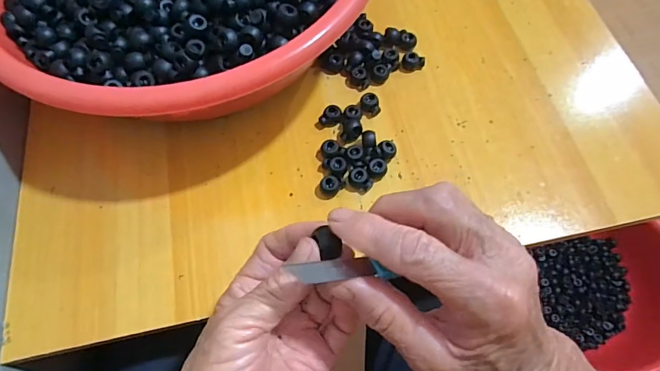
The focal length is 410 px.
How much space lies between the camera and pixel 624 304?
2.536ft

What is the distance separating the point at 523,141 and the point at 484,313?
0.833 feet

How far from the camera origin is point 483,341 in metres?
0.18

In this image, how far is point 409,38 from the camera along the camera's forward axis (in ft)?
1.39

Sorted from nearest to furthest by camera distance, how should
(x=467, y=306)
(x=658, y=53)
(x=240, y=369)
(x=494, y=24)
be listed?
(x=467, y=306) < (x=240, y=369) < (x=494, y=24) < (x=658, y=53)

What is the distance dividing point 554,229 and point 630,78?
178 mm

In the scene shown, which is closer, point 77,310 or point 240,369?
point 240,369

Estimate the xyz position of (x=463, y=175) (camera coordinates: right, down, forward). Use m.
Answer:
(0.118, -0.009, 0.367)

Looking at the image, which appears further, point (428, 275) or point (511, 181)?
point (511, 181)

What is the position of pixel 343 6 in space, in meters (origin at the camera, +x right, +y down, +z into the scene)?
(0.010, -0.134, 0.309)

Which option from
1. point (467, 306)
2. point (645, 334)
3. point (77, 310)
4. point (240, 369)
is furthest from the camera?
point (645, 334)

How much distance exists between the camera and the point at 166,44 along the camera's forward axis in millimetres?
326

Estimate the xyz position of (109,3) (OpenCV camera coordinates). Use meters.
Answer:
(-0.176, -0.145, 0.329)

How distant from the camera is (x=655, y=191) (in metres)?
0.36

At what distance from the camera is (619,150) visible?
14.47 inches

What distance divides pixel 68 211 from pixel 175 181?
9.5 centimetres

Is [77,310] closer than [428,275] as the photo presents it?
No

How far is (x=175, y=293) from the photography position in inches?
13.08

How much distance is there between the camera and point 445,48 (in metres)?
0.43

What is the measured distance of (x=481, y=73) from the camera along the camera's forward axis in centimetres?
41.4

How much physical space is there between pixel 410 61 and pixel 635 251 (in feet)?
2.19

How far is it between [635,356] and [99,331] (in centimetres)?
84.9

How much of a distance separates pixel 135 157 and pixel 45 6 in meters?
0.14
